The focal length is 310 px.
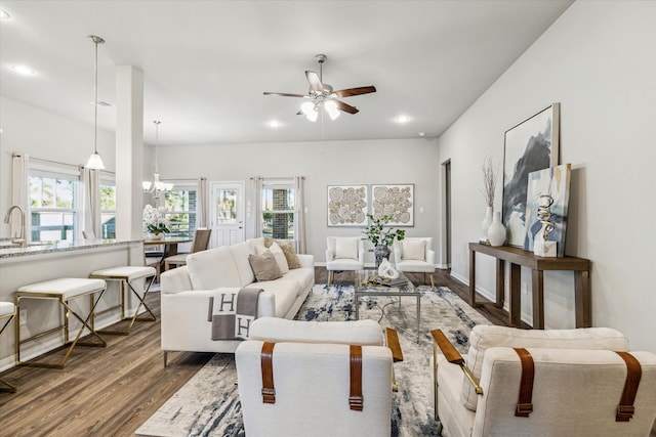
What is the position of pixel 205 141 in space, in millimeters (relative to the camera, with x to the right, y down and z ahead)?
(-2931, -1839, 7477)

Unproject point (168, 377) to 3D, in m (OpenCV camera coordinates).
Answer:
(-1.19, 1.18, 2.32)

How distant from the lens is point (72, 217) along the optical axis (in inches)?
231

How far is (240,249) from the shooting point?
3594 millimetres

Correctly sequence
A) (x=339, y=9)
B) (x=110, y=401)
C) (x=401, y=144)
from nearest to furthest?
1. (x=110, y=401)
2. (x=339, y=9)
3. (x=401, y=144)

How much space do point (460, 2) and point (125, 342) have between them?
4.28 meters

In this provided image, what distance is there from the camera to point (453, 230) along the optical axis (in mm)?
6160

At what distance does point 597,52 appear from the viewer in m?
2.36

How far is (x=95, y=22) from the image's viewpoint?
2.86m

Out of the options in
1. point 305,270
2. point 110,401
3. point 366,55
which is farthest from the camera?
point 305,270

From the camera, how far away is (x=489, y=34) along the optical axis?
3.05 metres

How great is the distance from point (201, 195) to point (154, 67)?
417 centimetres

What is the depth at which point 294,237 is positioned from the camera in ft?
24.5

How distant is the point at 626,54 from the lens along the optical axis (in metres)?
2.09

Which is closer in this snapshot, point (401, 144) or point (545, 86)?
point (545, 86)

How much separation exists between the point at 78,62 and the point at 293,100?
2651mm

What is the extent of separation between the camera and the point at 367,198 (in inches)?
286

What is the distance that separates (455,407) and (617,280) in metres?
1.78

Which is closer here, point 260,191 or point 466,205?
point 466,205

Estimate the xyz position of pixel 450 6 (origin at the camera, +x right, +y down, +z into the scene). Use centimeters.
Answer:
(104, -179, 264)

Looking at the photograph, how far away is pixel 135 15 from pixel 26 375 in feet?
10.1

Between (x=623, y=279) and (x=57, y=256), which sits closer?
(x=623, y=279)

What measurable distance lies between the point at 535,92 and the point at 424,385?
9.88 feet
